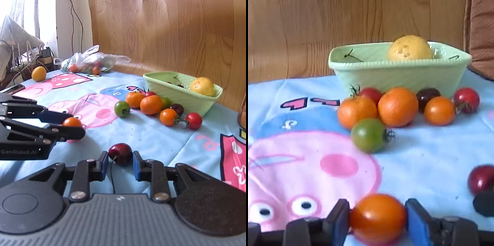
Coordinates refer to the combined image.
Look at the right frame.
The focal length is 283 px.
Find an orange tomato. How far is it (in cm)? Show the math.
Pixel: (378, 218)
Edges: (355, 204), (401, 235)
Size in pixels = sqrt((401 - 355)^2 + (235 - 204)^2) = 55 px
Real size: about 2.9 cm
Depth = focal length * real size / size in pixels = 283 * 2.9 / 55 = 14.9 cm
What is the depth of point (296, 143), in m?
0.258
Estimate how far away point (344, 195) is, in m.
0.193
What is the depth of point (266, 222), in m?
0.162
